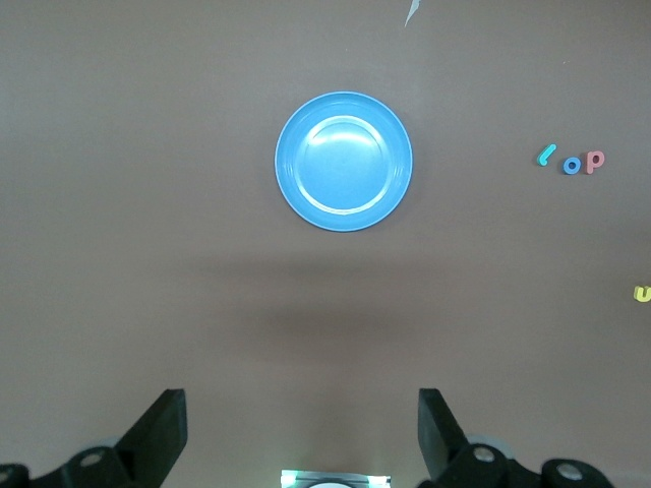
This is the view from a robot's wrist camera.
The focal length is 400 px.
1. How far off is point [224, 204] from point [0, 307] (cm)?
41.4 centimeters.
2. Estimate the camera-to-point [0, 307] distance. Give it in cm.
64.1 centimeters.
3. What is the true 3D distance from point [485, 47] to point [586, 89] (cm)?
16.1 centimeters.
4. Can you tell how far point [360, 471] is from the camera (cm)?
69.3 centimeters.
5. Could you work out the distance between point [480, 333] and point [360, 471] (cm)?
32.3 centimeters.
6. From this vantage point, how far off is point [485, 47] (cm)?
55.7 centimeters.
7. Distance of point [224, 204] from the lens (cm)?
60.4 centimeters.
